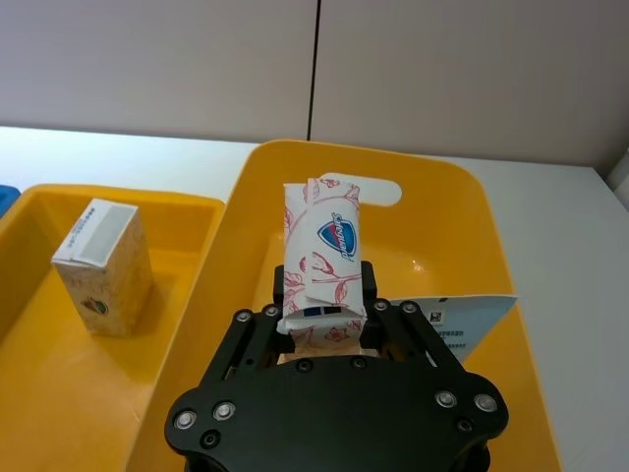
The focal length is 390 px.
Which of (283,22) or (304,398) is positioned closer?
(304,398)

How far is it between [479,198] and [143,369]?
0.306 m

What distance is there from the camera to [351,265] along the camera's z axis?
15.1 cm

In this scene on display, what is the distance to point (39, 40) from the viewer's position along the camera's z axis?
42.8cm

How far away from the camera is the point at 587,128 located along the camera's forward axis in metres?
0.492

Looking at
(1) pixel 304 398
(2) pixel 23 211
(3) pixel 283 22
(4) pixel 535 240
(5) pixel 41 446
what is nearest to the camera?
(1) pixel 304 398

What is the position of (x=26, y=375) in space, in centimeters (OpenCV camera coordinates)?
(-22.7, 11.0, 29.9)

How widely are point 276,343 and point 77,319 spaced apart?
27.1 centimetres

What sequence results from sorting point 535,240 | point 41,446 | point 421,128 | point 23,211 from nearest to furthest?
1. point 41,446
2. point 23,211
3. point 535,240
4. point 421,128

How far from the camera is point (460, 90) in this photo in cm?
46.3

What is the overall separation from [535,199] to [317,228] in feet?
1.479

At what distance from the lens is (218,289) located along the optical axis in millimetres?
262

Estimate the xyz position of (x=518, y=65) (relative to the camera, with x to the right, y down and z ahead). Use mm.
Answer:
(230, -192, 435)

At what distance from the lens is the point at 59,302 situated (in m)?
0.344

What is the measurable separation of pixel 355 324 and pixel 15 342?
0.317 metres

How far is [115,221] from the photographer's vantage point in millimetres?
279

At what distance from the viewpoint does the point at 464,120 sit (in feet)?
1.621

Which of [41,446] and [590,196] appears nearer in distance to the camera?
[41,446]

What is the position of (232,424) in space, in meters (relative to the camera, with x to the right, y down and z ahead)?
(-0.023, 0.051, 0.103)

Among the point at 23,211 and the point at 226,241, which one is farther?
the point at 23,211

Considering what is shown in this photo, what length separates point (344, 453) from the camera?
0.306 feet

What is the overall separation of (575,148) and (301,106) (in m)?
0.374

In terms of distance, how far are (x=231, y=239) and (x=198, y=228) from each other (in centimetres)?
10.2
